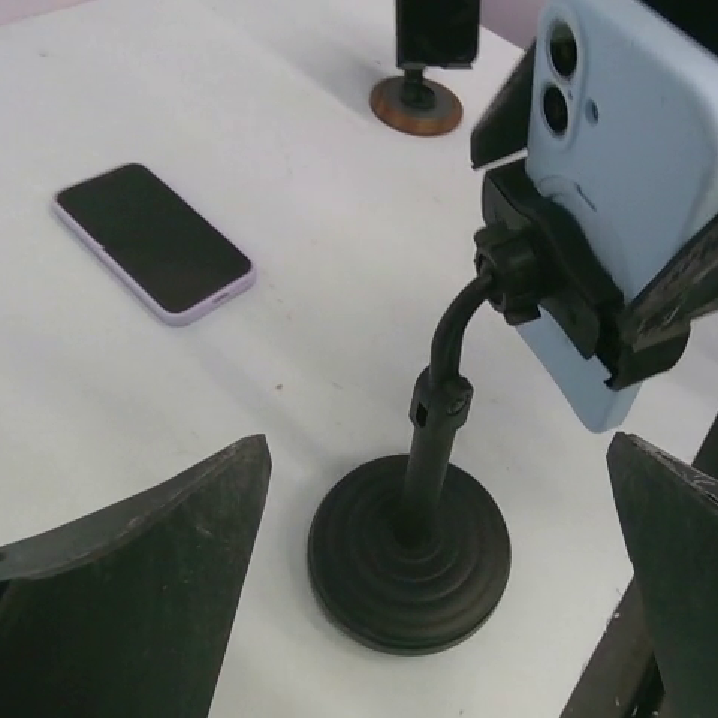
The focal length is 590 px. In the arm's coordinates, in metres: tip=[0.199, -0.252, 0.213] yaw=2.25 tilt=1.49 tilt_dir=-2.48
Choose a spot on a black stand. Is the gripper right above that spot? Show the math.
Black stand: at (407, 545)
Going straight down, the gripper lands at: (373, 600)
Gap right in the picture ~ 0.017 m
Gap up in the picture ~ 0.029 m
Picture right, in the arm's axes = (cos(yaw), sin(yaw)) = (cos(2.25), sin(2.25)) = (-0.628, 0.778)
Picture up, in the arm's axes = (-sin(yaw), cos(yaw)) = (-0.778, -0.628)
Move = gap right * picture right + gap up * picture up = 0.017 * (-0.628, 0.778) + 0.029 * (-0.778, -0.628) = (-0.033, -0.005) m
Target = tip + move = (0.199, -0.252) + (-0.033, -0.005) = (0.166, -0.257) m
Length of the move = sqrt((-0.033)**2 + (-0.005)**2) = 0.033 m
Lined up (within 0.02 m)? 0.033 >= 0.02, so no
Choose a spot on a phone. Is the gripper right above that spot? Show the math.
Phone: at (178, 265)
Going straight down, the gripper lands at: (373, 600)
Gap right in the picture ~ -0.148 m
Gap up in the picture ~ 0.217 m
Picture right, in the arm's axes = (cos(yaw), sin(yaw)) = (cos(2.25), sin(2.25)) = (-0.628, 0.778)
Picture up, in the arm's axes = (-sin(yaw), cos(yaw)) = (-0.778, -0.628)
Move = gap right * picture right + gap up * picture up = -0.148 * (-0.628, 0.778) + 0.217 * (-0.778, -0.628) = (-0.076, -0.251) m
Target = tip + move = (0.199, -0.252) + (-0.076, -0.251) = (0.123, -0.503) m
Length of the move = sqrt((-0.076)**2 + (-0.251)**2) = 0.262 m
Lined up (within 0.02 m)? 0.262 >= 0.02, so no
